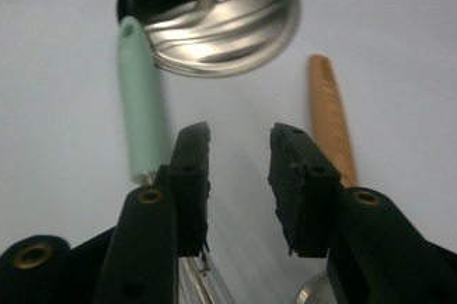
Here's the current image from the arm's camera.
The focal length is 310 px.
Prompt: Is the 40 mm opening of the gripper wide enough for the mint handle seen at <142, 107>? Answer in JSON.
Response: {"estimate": true}

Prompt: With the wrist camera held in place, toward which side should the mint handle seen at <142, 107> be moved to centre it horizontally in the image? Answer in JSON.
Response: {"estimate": "right"}

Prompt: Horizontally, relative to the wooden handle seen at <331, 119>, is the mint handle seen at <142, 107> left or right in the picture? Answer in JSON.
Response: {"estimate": "left"}

